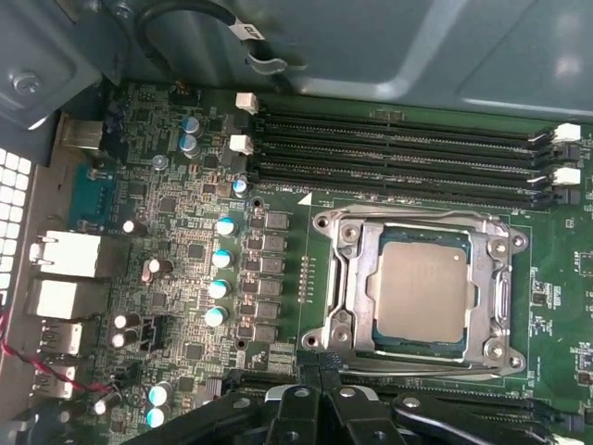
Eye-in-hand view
Prompt: How far apart are pixel (89, 372) and pixel (308, 388) in real space, point to point, in mm? Tell me briefly.
Response: About 110 millimeters.

Prompt: Which object lies further away from the lens, pixel (512, 322) or pixel (308, 388)? Answer in a sentence.
Response: Pixel (512, 322) is farther.

Prompt: ok so pixel (587, 134) and pixel (64, 159), which one is further away from the camera in this shot
Answer in a sentence.
Response: Pixel (587, 134) is the farther one.

Prompt: Pixel (587, 134) to pixel (64, 159), how far, in mm? Answer in a sentence.
Response: It's about 251 millimeters.

Prompt: How far is pixel (89, 372) from me, looking through this camera, in mm? Answer in a sentence.
Response: The camera is 163 millimeters from pixel (89, 372).

Prompt: If I'm looking through this camera, how far away is pixel (360, 186), in mm? Tell me briefly.
Response: 179 millimeters, roughly.

